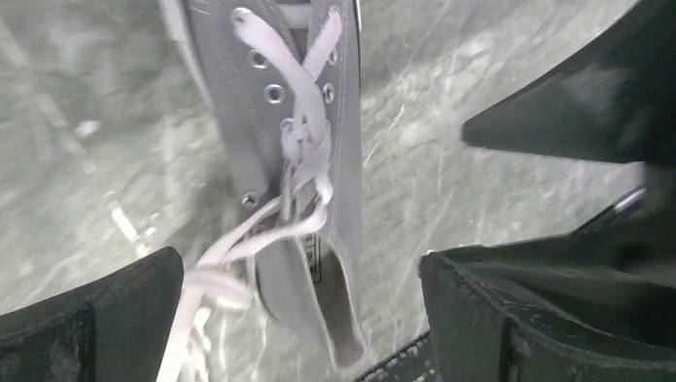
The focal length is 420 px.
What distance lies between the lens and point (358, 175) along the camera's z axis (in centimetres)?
21.5

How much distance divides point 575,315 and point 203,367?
0.218 meters

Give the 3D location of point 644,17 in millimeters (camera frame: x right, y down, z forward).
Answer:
(107, -61, 154)

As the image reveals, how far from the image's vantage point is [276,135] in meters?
0.183

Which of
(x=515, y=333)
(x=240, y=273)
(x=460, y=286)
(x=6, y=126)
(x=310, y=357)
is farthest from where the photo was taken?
(x=310, y=357)

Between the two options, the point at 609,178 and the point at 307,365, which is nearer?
the point at 307,365

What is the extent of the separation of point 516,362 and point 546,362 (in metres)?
0.011

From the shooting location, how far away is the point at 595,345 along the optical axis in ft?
0.230

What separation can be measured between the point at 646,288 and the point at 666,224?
0.023m

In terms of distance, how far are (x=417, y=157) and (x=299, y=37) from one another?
14.0 centimetres

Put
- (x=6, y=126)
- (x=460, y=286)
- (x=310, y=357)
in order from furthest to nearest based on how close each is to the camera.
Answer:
(x=310, y=357)
(x=6, y=126)
(x=460, y=286)

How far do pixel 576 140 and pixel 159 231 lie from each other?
0.685 feet

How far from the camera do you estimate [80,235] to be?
0.663 feet

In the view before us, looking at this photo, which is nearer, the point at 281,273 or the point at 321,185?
the point at 321,185

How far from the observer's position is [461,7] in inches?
10.47

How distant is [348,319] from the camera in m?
0.218

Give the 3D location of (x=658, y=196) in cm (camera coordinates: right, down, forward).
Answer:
(12.5, 0.2, 16.8)

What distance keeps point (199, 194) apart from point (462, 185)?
0.626ft

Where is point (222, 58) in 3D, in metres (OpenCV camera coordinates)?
(-0.046, -0.052, 0.166)

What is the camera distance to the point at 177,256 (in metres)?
0.141

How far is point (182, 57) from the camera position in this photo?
0.200 meters

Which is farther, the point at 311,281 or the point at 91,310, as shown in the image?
the point at 311,281

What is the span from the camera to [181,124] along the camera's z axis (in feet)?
0.685
